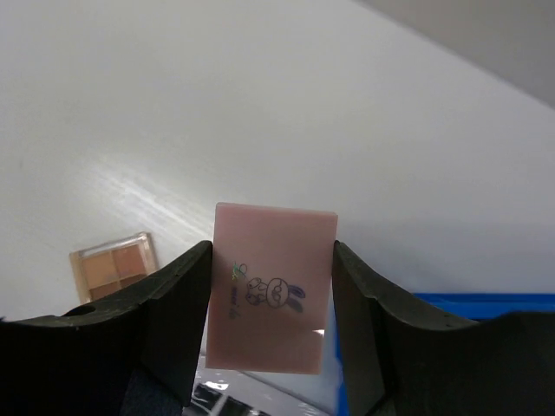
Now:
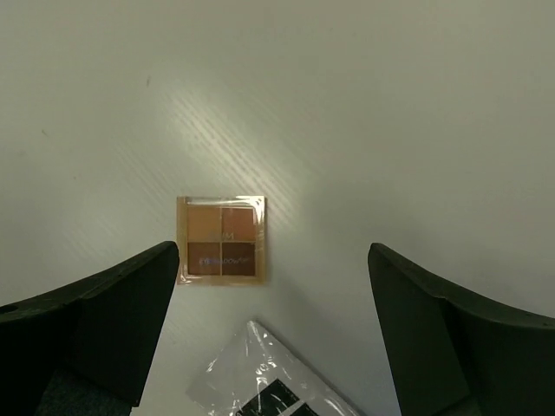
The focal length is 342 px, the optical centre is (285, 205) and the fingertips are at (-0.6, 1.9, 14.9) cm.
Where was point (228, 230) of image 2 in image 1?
[121, 268]
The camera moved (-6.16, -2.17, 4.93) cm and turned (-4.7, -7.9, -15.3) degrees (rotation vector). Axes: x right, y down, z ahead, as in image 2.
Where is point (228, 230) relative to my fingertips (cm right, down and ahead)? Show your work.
Same point in image 1: (121, 268)
Lens distortion: small
With the camera's turn undone = (121, 268) rotated by (4.7, 7.9, 15.3) degrees = (170, 200)
Parallax in x = 170 - 228 = -58 px
Pixels from centre = 170 - 285 = -115 px
Depth = (focal length * move right - pixels from centre * move ahead) / parallax = (342 * (-6.16) - (-115) * 4.93) / (-58) = (-2106.72 - (-566.95)) / (-58) = -1539.77 / (-58) = 26.5 cm
Right of the camera = (x - centre x) * depth / focal length = (228 - 285) * 26.5 / 342 = -4.4 cm
Down from the camera = (y - centre y) * depth / focal length = (230 - 205) * 26.5 / 342 = 1.9 cm
From the fingertips = (right, down, depth) - fingertips = (-4.4, 1.9, 26.5) - (-0.6, 1.9, 14.9) = (-3.8, 0.0, 11.6) cm
Between the fingers? no
